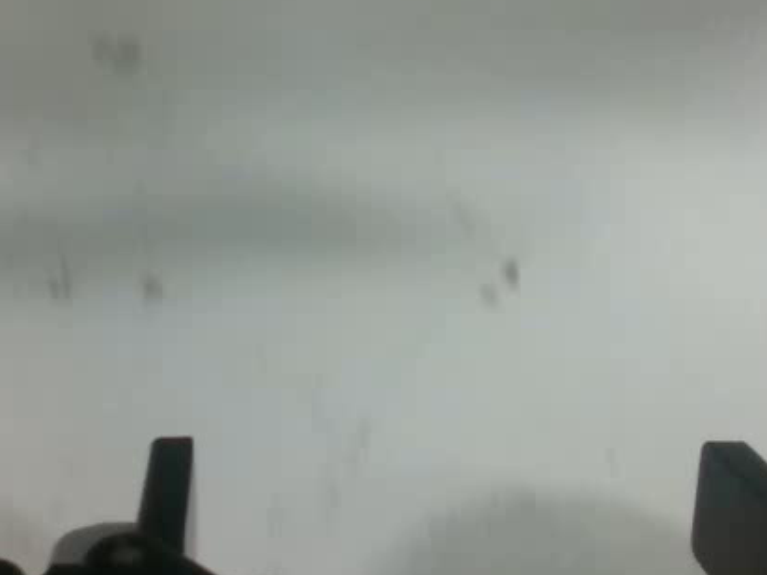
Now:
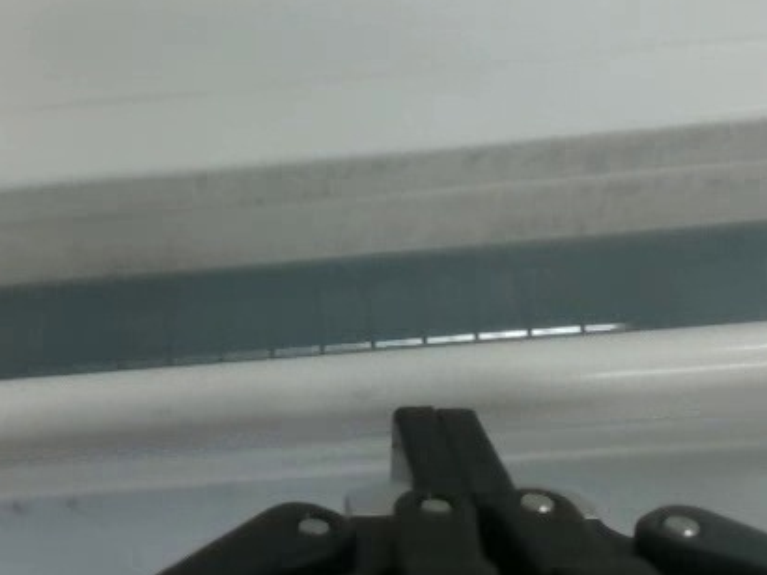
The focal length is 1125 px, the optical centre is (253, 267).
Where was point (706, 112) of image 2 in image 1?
out of view
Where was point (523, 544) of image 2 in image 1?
on the gripper
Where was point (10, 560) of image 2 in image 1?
out of view
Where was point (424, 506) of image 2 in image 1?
on the gripper
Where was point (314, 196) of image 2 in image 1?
out of view
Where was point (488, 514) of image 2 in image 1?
on the gripper
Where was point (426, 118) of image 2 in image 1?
out of view
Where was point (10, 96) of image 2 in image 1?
out of view
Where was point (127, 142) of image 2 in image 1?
out of view
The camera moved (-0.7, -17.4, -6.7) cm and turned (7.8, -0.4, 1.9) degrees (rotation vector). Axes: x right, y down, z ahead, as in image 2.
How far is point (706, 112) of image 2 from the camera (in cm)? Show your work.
In image 1: out of view, so can't triangulate
Depth by eye ≈ 24.7 cm
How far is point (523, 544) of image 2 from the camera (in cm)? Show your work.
In image 1: it moves with the camera, so can't triangulate
Depth by eye ≈ 12.8 cm
